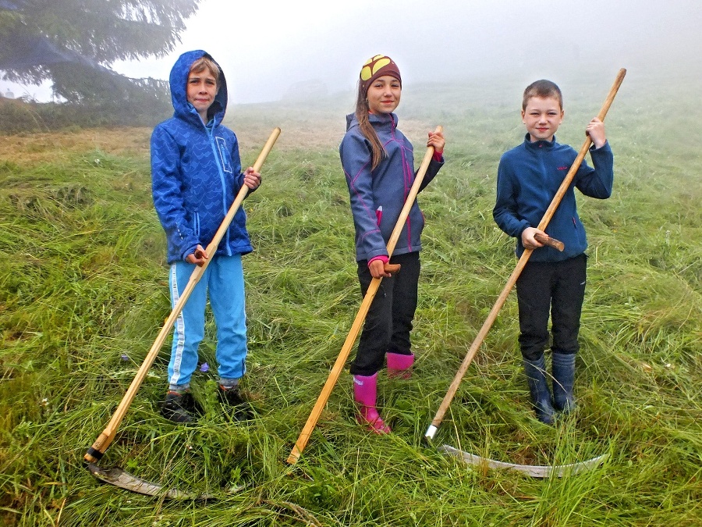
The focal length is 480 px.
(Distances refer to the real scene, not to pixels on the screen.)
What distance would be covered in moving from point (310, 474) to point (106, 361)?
4.96 feet

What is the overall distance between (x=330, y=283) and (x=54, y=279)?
207 centimetres

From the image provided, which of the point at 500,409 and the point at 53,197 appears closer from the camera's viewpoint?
the point at 500,409

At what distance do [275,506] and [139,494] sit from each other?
584mm

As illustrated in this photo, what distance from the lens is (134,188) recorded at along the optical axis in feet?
17.9

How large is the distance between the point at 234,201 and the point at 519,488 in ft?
5.92

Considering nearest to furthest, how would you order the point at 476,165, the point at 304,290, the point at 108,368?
1. the point at 108,368
2. the point at 304,290
3. the point at 476,165

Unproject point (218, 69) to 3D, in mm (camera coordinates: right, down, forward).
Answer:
(-661, -961, 2371)

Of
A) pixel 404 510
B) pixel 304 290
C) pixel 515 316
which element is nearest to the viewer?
pixel 404 510

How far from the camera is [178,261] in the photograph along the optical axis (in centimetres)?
226

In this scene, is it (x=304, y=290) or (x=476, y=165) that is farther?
(x=476, y=165)

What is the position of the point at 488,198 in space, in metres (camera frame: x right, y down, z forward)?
(1.65, -0.78, 5.73)

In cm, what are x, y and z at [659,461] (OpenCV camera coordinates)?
(131, 84, 202)

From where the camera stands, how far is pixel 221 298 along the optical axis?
2.45m

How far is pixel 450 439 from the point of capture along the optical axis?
227cm

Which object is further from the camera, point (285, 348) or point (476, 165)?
point (476, 165)

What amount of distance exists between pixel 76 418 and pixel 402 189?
6.43ft

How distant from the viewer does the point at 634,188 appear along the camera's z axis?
6.39 m

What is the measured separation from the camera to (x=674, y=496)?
186cm

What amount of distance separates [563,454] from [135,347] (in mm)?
2421

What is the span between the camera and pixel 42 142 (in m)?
6.14

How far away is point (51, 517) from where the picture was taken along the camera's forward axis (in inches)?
73.9

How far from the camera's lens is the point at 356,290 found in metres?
3.83
